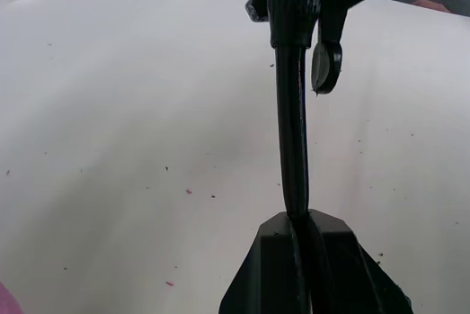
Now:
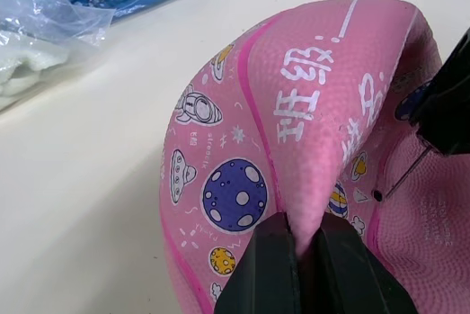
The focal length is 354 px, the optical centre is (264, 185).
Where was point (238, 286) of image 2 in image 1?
on the gripper
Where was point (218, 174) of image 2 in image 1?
out of view
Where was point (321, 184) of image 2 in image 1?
moved
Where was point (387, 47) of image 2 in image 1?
out of view
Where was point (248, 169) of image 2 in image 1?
out of view
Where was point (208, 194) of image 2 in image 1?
out of view
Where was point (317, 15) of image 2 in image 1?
out of view
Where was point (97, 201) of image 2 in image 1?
out of view
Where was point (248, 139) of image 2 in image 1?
out of view
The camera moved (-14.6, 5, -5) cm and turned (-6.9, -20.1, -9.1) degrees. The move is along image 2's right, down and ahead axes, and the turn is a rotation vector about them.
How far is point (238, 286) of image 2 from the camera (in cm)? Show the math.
Same point in image 1: it moves with the camera, so can't triangulate
Depth by eye ≈ 6.8 cm
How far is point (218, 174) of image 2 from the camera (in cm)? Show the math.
Same point in image 1: out of view, so can't triangulate
Depth by eye ≈ 12.3 cm
